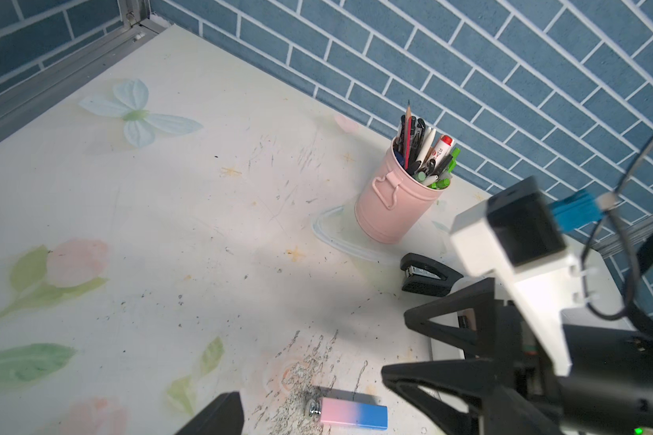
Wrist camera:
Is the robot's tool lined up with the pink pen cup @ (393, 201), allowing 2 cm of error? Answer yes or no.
No
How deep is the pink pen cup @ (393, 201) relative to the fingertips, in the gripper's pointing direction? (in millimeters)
267 mm
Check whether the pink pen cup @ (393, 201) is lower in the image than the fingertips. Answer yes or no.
No
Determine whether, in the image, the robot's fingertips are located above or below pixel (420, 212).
Below
